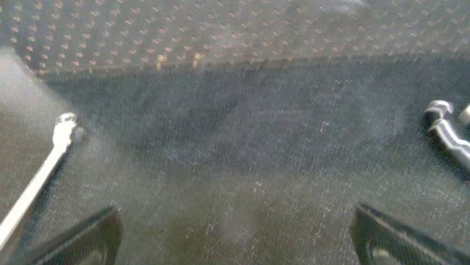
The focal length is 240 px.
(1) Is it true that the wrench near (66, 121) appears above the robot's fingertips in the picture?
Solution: Yes.
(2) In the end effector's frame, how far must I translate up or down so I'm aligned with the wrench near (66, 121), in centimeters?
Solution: 5.0 cm down.
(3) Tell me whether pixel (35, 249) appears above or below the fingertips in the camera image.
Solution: Below.
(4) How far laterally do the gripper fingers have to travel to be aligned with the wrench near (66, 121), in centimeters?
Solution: 22.9 cm left.
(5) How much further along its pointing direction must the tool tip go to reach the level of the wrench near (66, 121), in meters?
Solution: 0.200 m.
